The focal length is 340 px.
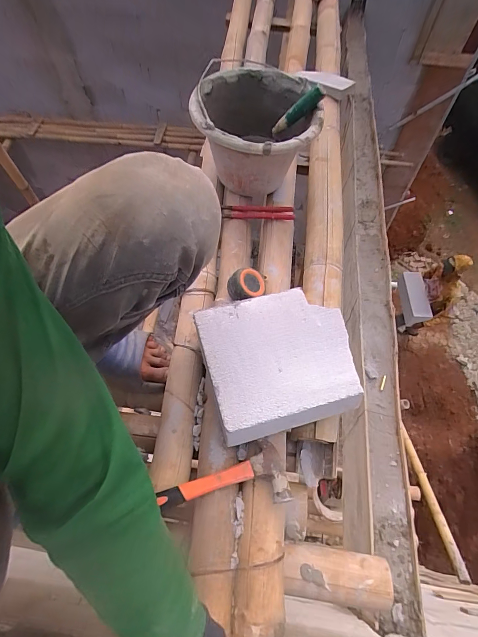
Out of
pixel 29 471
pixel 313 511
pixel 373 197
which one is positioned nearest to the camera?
pixel 29 471

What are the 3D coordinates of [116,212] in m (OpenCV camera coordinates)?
(-0.096, -0.082, 0.266)

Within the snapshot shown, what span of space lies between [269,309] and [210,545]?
343 millimetres

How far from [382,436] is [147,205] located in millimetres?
1116

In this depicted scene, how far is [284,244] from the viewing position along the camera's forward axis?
0.694 m

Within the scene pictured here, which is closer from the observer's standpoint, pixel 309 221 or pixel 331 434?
pixel 331 434

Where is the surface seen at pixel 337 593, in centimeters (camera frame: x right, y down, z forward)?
(14.1, 39.1, 48.4)

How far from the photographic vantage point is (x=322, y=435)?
52.8cm

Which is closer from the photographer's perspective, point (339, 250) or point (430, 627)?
point (339, 250)

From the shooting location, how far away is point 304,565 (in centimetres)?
50.2

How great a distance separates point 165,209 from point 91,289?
4.10 inches

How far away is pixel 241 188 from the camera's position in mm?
739

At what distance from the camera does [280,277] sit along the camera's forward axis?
661 millimetres

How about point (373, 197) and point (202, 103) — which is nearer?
point (202, 103)

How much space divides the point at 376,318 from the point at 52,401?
1.277 m

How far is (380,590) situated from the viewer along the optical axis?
48.5 cm

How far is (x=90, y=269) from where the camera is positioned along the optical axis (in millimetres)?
292

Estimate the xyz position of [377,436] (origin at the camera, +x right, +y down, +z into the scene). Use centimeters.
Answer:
(45.4, 38.8, 111.8)

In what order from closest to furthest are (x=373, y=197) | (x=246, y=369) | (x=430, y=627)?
(x=246, y=369)
(x=430, y=627)
(x=373, y=197)

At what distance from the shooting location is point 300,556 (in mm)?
510

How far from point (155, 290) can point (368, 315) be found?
1186mm

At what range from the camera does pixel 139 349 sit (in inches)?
25.20

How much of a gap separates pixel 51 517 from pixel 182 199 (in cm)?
27.7
